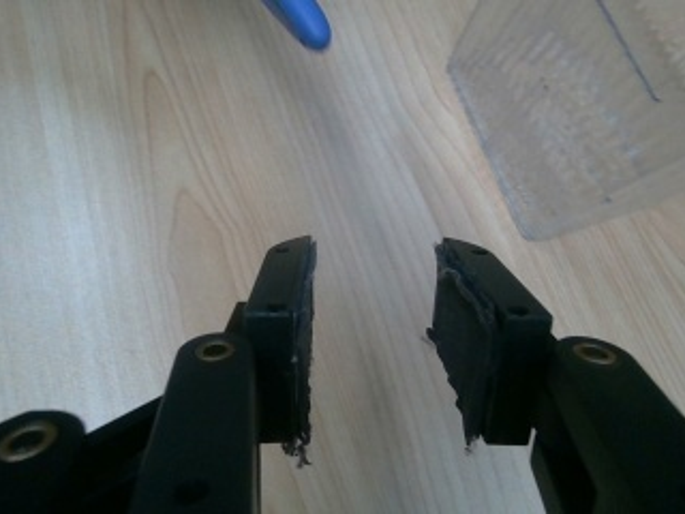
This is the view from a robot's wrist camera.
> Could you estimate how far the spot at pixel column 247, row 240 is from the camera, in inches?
It's about 7.4 inches away.
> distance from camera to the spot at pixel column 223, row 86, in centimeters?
That's 20.7 centimeters.
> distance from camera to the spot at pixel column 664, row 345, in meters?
Close to 0.211 meters.
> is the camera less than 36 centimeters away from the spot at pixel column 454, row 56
yes
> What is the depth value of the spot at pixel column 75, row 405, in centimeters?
16.1 centimeters or so.
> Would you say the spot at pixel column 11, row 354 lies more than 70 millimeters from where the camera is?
yes
